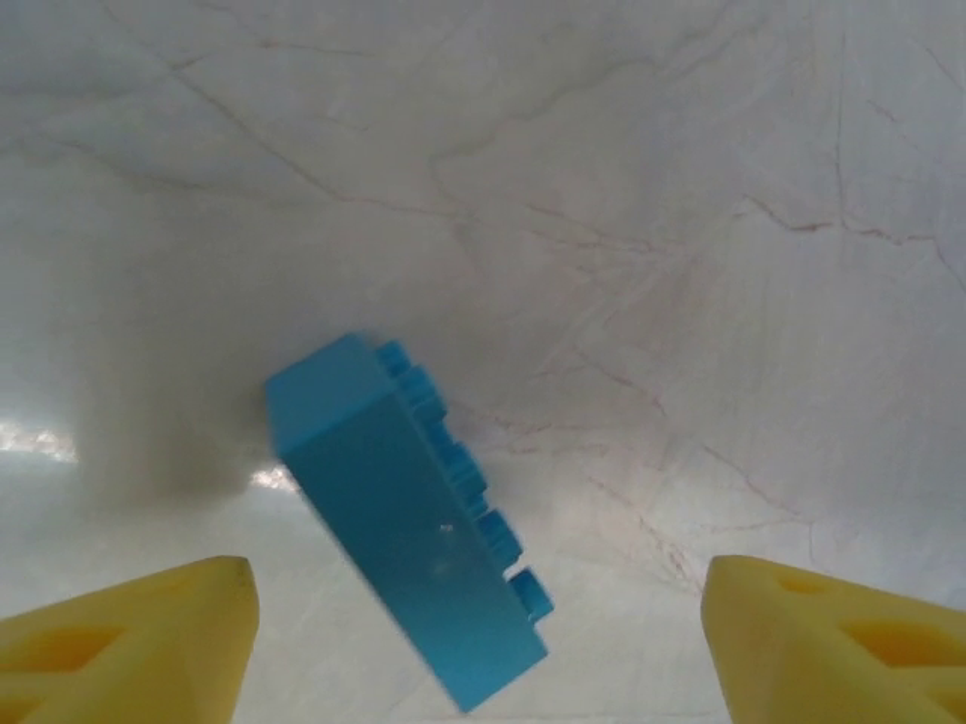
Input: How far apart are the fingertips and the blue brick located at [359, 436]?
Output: 1.2 inches from the fingertips.
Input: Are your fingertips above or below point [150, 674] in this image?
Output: The fingertips appear above point [150, 674] in the image.
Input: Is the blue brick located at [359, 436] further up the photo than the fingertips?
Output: Yes.
